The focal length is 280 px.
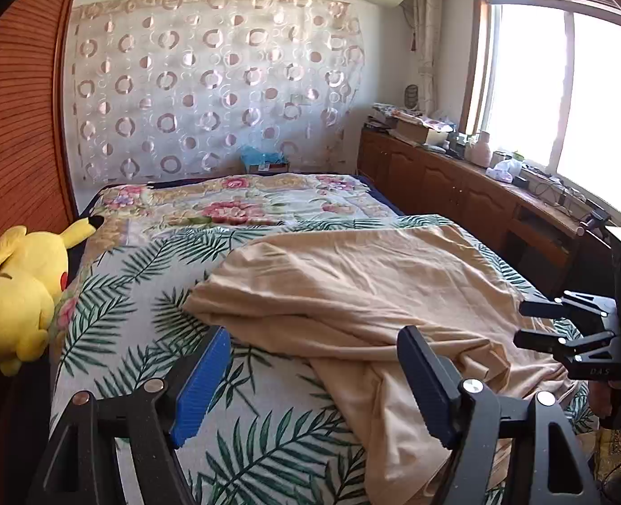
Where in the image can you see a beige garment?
(365, 286)

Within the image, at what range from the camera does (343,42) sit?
1.676m

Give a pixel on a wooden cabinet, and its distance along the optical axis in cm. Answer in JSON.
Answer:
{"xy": [455, 184], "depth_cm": 141.6}

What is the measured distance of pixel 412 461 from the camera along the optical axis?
0.444 feet

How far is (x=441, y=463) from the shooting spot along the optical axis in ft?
0.418

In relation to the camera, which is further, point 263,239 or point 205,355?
point 263,239

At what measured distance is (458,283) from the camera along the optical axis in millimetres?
342

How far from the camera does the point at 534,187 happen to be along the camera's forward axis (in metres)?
1.209

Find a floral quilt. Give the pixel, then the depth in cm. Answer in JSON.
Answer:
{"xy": [249, 202], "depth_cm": 116.4}

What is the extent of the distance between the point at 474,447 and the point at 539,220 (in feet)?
4.888

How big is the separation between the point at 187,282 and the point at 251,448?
0.201 meters

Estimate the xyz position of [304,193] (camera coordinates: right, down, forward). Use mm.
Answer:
(-27, -280, 1303)

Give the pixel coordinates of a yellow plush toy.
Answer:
(18, 295)

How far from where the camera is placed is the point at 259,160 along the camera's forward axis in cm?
186.3

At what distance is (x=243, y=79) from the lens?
5.355ft

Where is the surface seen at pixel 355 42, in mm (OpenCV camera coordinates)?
(345, -1653, 1705)

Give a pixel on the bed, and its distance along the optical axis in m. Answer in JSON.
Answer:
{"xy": [149, 301], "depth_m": 0.264}

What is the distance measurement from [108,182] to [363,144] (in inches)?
79.72

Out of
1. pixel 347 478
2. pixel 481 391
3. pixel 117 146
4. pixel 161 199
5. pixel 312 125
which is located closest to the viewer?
pixel 481 391

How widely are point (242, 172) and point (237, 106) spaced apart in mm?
496

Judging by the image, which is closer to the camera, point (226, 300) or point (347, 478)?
point (347, 478)

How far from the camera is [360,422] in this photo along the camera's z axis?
0.181 metres
